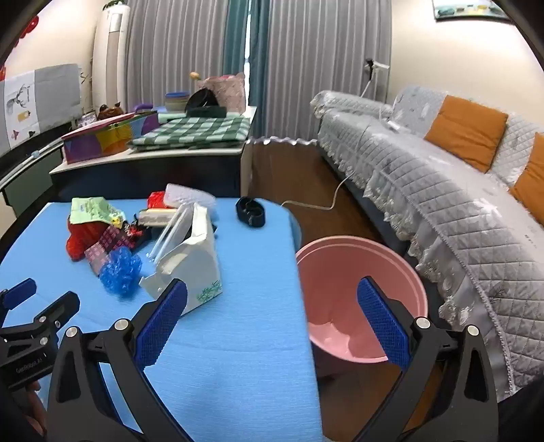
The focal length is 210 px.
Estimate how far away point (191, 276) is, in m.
0.191
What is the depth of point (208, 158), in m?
0.366
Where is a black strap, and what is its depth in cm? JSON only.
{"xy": [250, 212], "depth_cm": 34.1}
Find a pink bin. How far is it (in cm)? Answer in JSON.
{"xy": [333, 264], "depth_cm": 40.6}
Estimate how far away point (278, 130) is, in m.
2.081
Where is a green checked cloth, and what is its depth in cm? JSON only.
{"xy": [186, 129], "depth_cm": 47.6}
